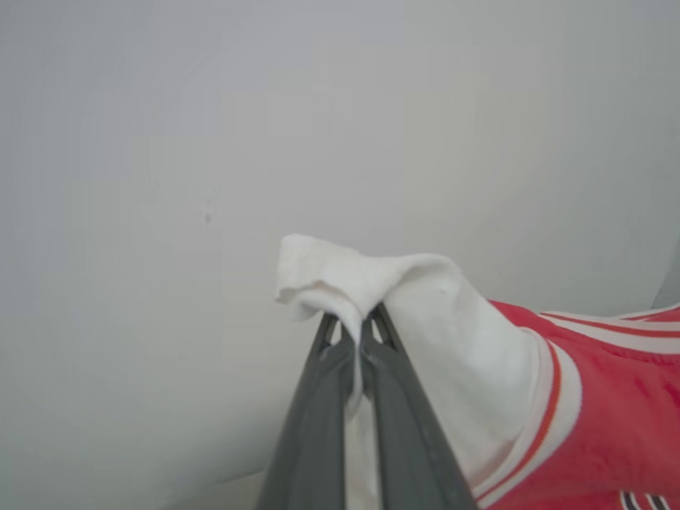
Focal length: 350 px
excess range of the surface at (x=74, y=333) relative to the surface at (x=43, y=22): 151 mm.
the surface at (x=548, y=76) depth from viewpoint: 370 mm.
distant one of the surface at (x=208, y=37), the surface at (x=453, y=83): The surface at (x=453, y=83).
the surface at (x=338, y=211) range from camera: 404 mm.
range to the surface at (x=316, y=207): 398 mm.
